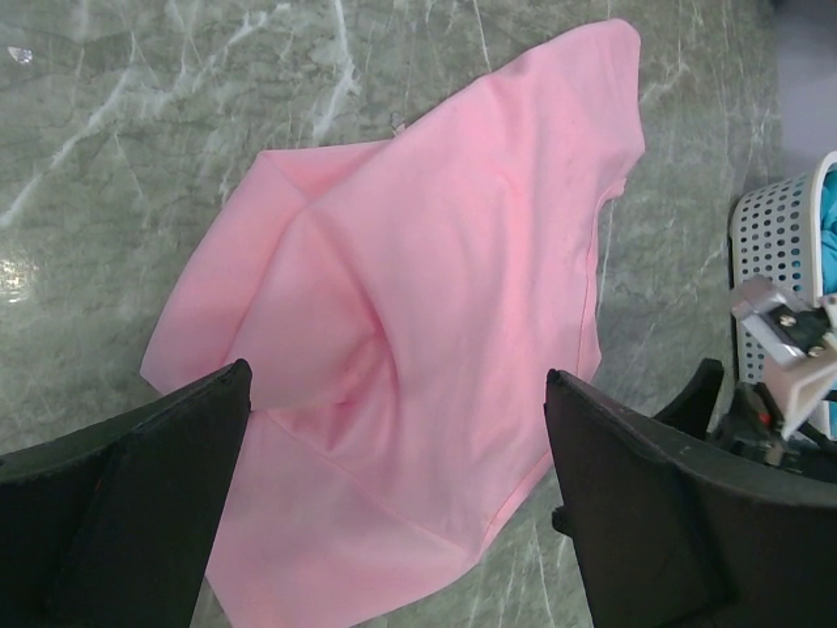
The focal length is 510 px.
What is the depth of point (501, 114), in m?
0.33
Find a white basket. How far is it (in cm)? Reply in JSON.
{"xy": [774, 228], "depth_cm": 50.2}
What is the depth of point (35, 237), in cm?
19.8
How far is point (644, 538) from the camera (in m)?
0.08
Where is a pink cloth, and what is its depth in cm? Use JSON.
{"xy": [399, 284], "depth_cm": 27.1}
